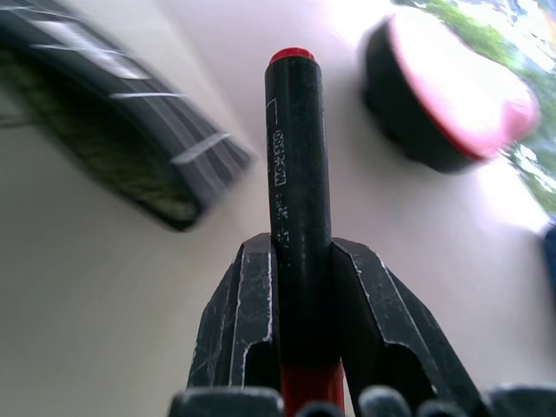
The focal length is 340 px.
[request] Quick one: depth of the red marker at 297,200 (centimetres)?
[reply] Maybe 9.0 centimetres.
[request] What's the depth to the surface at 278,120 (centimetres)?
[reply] It's roughly 9.6 centimetres from the lens.
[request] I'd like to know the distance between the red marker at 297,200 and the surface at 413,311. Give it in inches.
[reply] I get 1.5 inches.
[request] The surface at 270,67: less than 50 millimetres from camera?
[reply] Nope
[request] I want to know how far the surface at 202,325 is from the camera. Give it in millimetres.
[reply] 62 millimetres from the camera.
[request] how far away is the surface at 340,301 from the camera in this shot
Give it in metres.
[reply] I'd estimate 0.079 metres.
